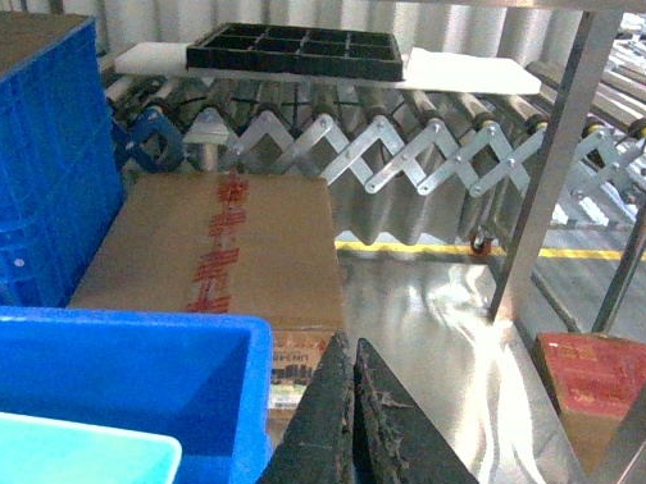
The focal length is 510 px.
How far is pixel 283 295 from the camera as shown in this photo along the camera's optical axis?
2.470ft

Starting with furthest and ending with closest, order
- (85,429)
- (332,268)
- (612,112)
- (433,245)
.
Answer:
(433,245) → (612,112) → (332,268) → (85,429)

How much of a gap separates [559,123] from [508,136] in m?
0.247

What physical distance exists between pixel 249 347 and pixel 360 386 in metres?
0.330

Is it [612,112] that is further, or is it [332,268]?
[612,112]

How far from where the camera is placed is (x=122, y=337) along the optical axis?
1.379ft

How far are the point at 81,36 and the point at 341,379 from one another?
2.767ft

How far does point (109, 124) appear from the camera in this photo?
2.957 ft

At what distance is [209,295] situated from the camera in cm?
73.0

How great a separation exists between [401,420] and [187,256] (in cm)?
75.6

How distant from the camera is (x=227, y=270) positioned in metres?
0.782

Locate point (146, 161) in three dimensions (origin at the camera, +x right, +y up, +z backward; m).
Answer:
(-0.361, 0.165, -1.034)

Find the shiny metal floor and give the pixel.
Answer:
(445, 342)

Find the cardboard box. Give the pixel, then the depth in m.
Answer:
[221, 245], 0.833 m

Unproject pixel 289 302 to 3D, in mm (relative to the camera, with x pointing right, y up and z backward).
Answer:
(-49, -87, -739)

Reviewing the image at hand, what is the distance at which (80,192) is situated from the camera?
75.3cm

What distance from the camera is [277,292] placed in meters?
0.754

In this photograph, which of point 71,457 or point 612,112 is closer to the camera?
point 71,457

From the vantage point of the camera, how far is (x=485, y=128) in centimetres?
101.9
